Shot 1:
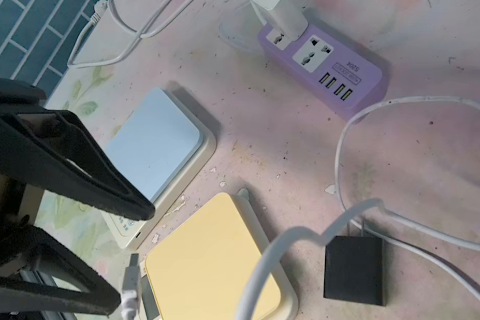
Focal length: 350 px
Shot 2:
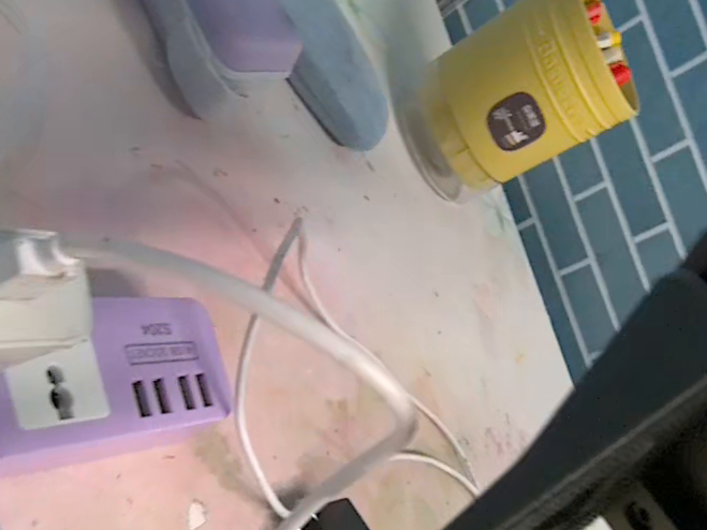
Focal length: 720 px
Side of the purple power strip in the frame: left.
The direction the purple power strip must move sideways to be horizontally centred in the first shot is left.
